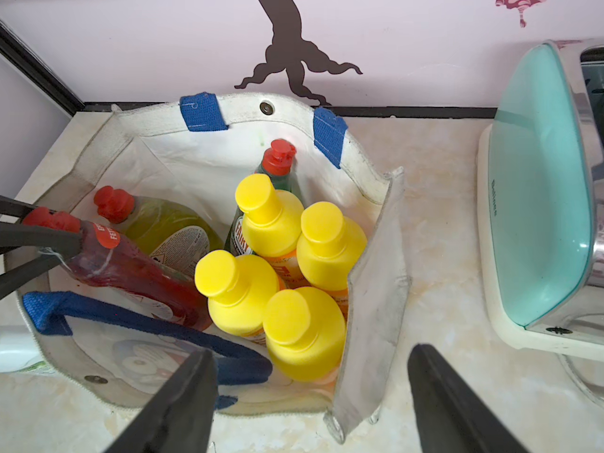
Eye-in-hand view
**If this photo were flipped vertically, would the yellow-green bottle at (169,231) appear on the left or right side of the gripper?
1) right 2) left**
2) left

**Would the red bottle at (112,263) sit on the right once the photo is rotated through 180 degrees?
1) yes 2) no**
1) yes

